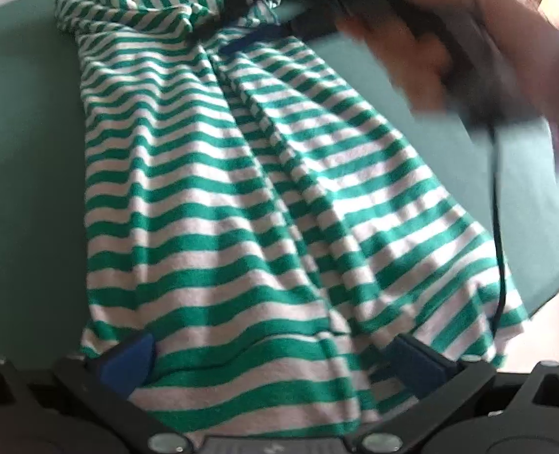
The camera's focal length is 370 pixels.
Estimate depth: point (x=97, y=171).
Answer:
0.216 metres.
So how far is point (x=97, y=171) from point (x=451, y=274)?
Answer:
0.229 metres.
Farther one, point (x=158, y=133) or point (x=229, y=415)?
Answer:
Point (x=158, y=133).
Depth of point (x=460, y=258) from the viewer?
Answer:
0.206 metres.
